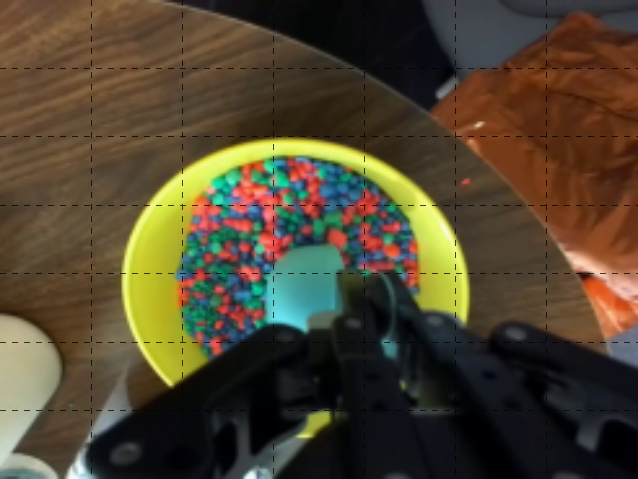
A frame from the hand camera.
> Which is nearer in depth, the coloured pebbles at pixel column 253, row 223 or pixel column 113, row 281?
The coloured pebbles at pixel column 253, row 223.
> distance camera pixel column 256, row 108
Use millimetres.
271 mm.
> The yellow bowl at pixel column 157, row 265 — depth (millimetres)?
260 mm.
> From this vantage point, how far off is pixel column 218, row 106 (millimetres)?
270 mm.
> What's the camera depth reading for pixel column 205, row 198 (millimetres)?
259 mm.
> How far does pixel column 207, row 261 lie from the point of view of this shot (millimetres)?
281 mm.
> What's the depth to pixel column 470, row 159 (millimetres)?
283 mm.
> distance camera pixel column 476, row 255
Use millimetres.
308 mm.
